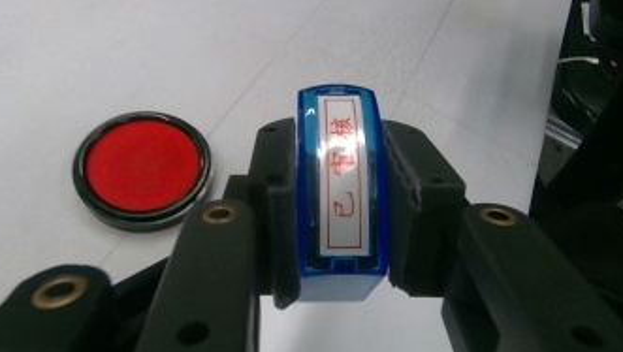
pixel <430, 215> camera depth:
8.2cm
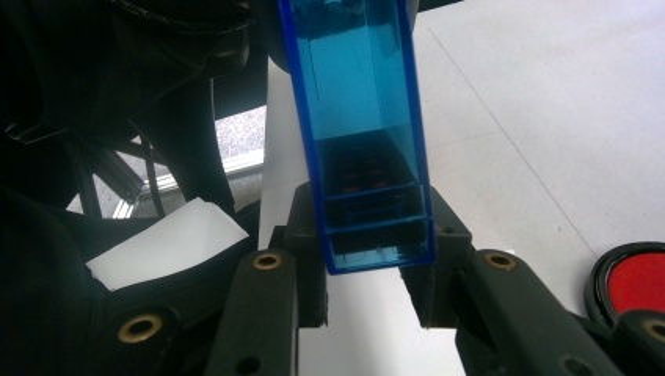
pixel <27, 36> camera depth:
22.8cm
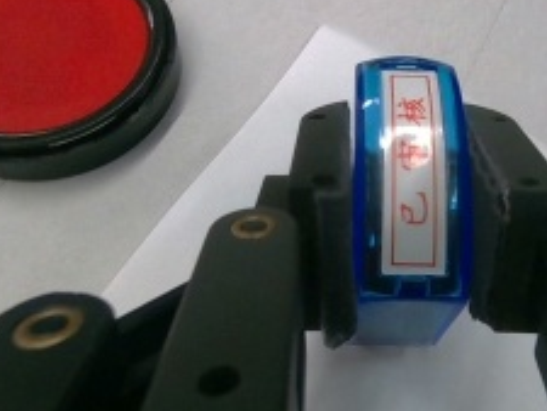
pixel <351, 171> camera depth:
8.6cm
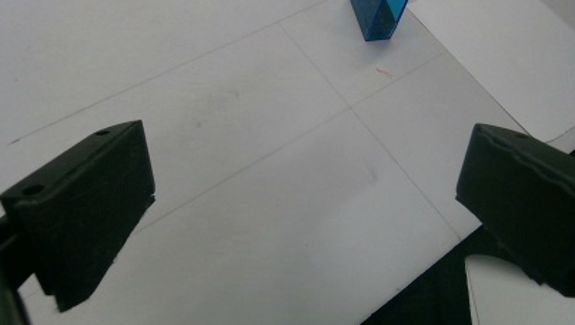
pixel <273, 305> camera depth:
16.0cm
